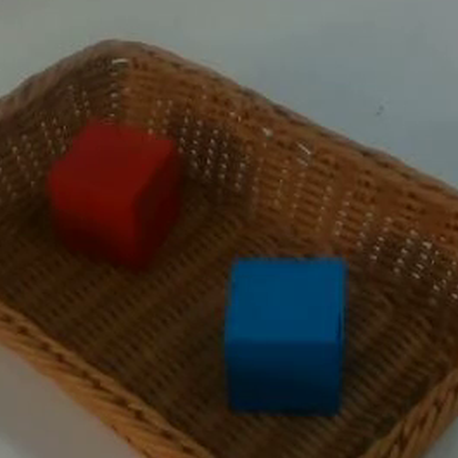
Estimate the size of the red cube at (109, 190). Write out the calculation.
Actual size ≈ 7.2 cm
Endpoints: (50, 171), (176, 213)
Apparent size = √((176 - 50)² + (213 - 171)²) = 133 px
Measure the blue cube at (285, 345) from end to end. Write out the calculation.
Actual size ≈ 6.8 cm
Endpoints: (285, 260), (285, 412)
Apparent size = 412 - 260 = 152 px
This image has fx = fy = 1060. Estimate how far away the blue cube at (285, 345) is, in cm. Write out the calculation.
Depth = focal length · actual size / apparent size = 1060 · 6.8 / 152 = 47.4 cm
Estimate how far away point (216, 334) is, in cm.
52.0
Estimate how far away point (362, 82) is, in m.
0.658
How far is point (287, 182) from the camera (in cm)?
54.6
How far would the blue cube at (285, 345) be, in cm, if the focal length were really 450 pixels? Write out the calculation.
Depth = focal length · actual size / apparent size = 450 · 6.8 / 152 = 20.1 cm
